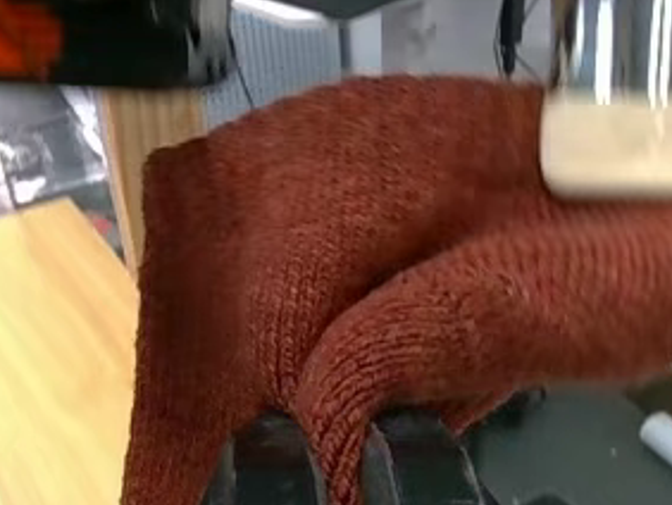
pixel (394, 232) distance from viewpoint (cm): 10.5
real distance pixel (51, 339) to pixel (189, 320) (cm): 35.8
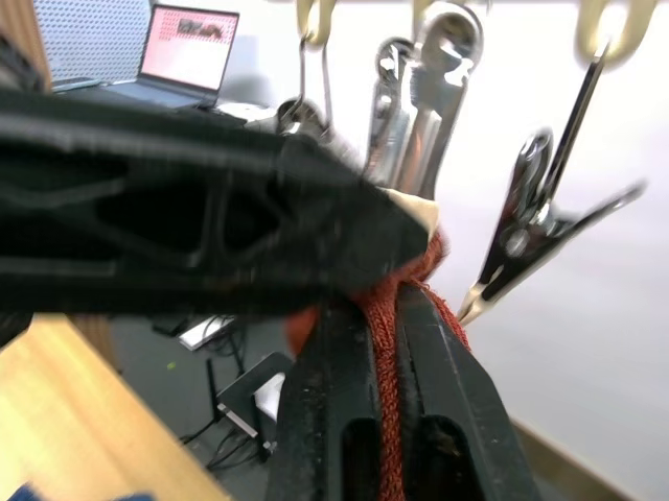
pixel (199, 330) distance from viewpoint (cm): 122.2
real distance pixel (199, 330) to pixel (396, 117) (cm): 124.4
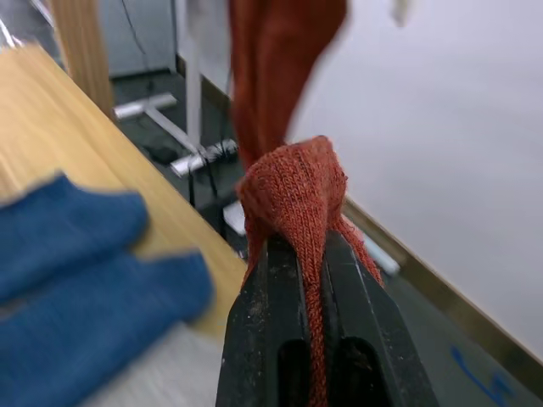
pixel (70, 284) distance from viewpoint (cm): 23.0
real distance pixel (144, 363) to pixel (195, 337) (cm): 3.3
